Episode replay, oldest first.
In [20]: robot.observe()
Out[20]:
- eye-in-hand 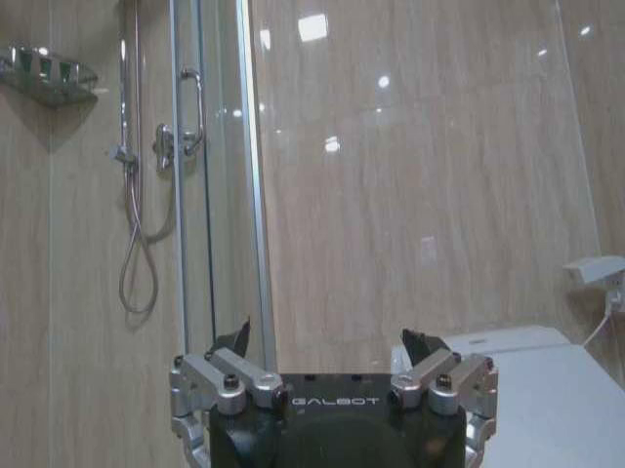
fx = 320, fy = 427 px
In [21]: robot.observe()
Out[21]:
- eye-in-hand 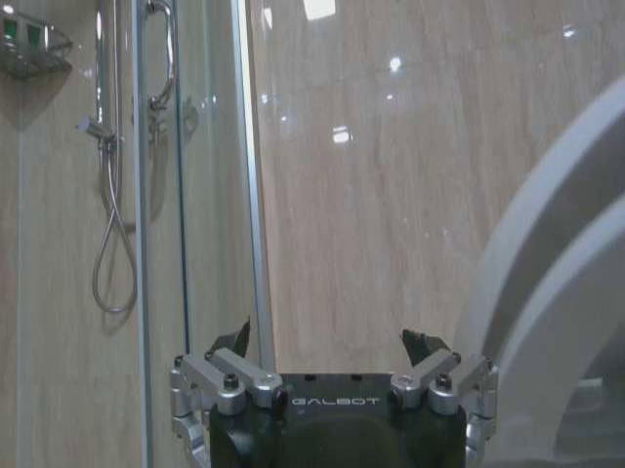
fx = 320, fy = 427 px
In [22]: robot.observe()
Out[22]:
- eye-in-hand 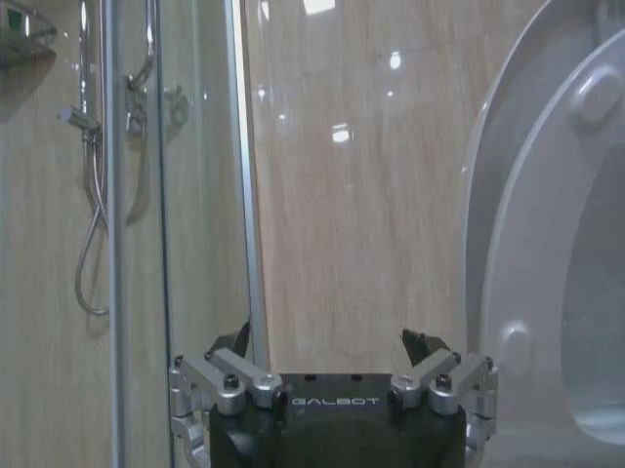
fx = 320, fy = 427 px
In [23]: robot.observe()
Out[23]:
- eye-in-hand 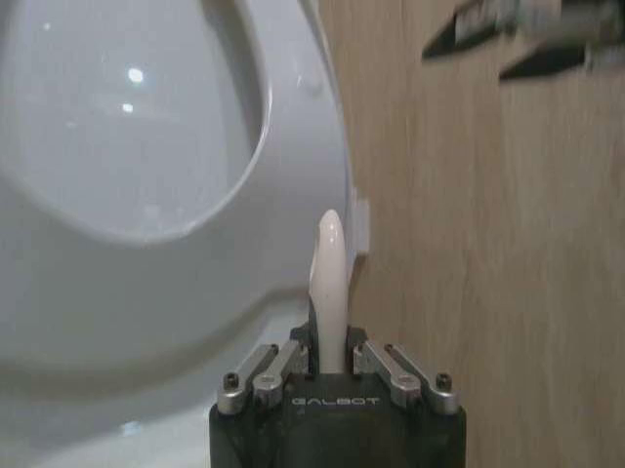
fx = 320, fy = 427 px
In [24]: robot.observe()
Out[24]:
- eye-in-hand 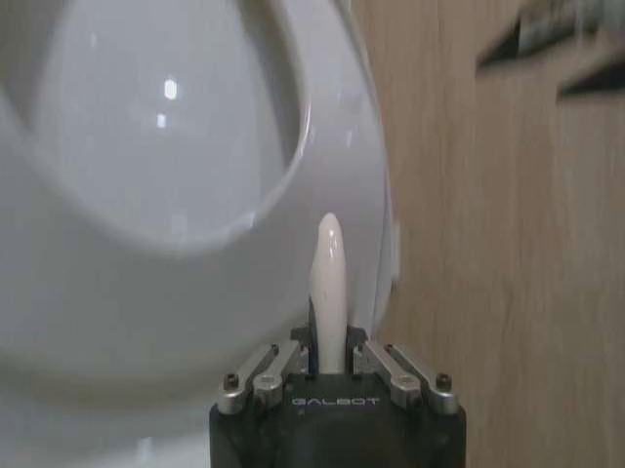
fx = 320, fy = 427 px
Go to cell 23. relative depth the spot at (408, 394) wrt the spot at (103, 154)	-137 millimeters.
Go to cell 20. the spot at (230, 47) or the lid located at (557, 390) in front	The lid located at (557, 390).
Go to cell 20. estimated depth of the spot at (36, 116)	1236 millimeters.
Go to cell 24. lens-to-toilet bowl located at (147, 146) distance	255 millimeters.
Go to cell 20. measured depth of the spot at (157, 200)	1170 millimeters.
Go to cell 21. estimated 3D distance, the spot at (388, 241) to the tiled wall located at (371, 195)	113 millimeters.
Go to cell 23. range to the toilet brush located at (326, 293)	173 millimeters.
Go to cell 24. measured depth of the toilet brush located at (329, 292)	177 millimeters.
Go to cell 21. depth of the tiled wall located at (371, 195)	935 millimeters.
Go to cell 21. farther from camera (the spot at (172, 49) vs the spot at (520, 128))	The spot at (520, 128).
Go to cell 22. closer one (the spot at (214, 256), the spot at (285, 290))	The spot at (214, 256).
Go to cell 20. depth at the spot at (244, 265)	961 millimeters.
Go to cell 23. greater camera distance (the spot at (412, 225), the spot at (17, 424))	The spot at (412, 225).
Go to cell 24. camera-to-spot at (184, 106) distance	280 millimeters.
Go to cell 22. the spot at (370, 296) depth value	836 millimeters.
